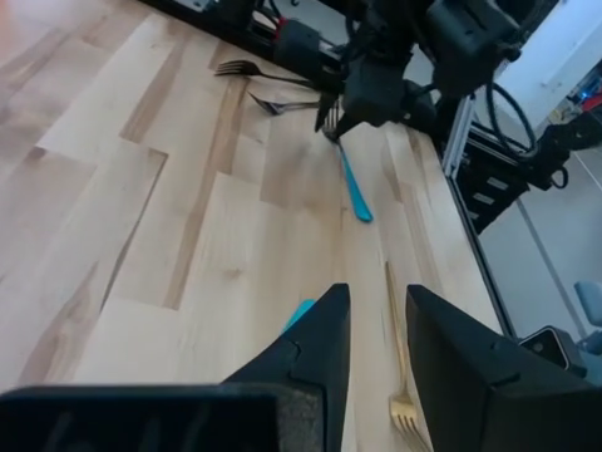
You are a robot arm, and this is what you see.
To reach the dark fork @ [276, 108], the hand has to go left.
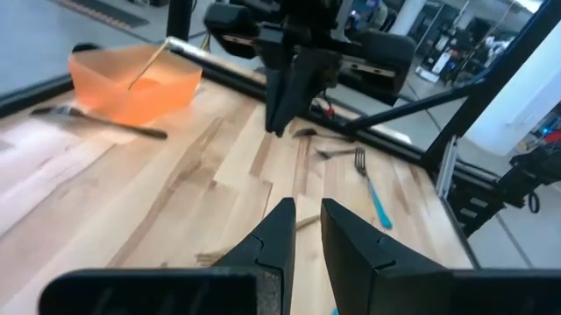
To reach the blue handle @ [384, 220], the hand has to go right.
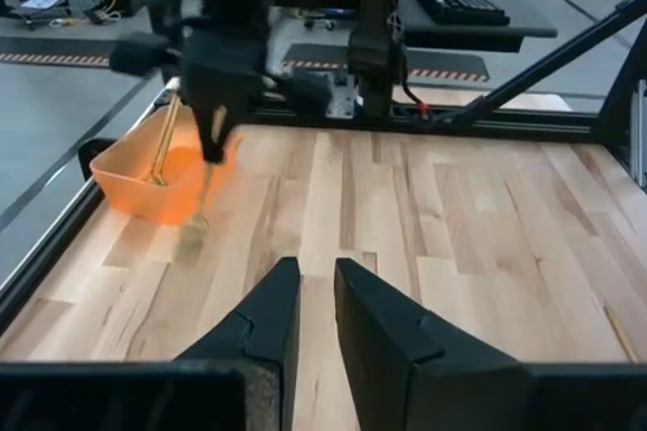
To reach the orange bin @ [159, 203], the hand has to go left.
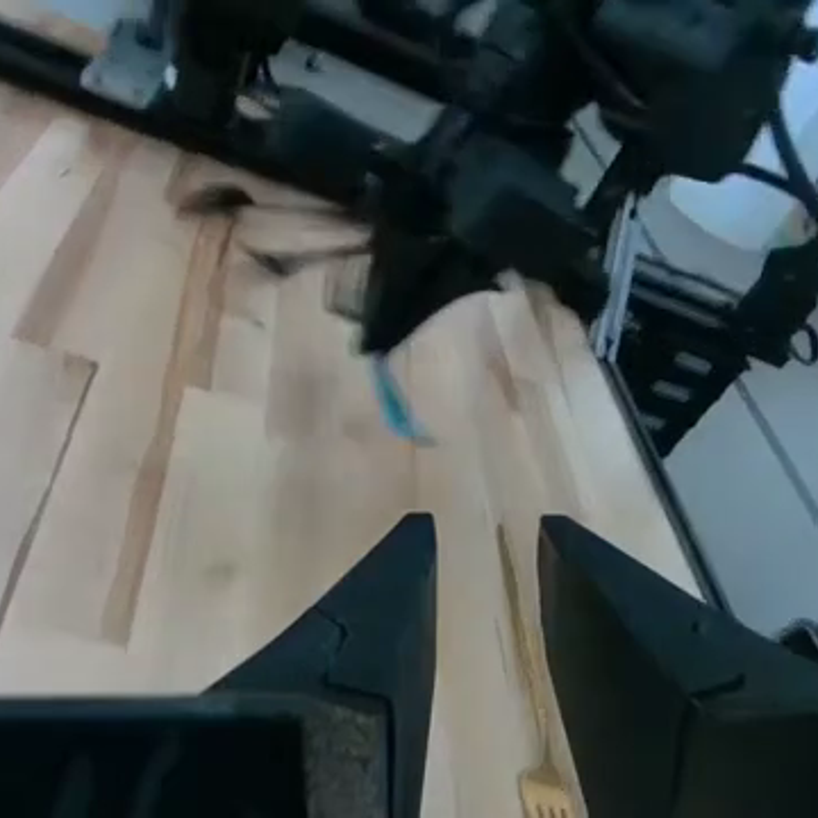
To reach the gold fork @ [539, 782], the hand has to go right.
